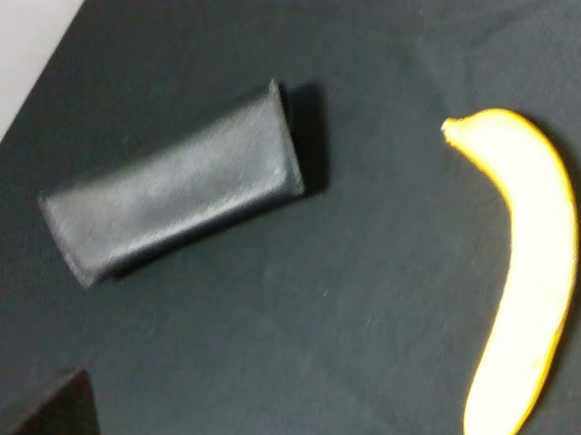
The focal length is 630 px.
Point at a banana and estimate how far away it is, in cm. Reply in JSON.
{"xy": [506, 147], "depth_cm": 34.0}
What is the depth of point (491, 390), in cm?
31.8
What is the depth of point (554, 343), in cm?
32.0
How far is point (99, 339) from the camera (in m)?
0.432
